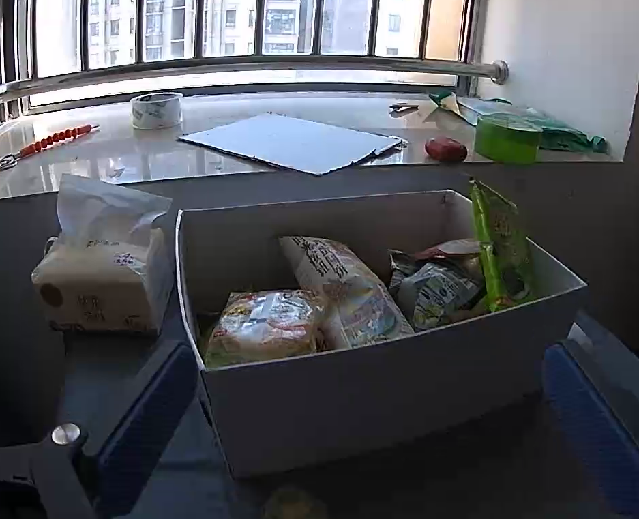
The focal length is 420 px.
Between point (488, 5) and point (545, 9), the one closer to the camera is point (545, 9).
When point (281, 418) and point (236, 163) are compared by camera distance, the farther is point (236, 163).
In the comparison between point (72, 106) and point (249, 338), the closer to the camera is point (249, 338).
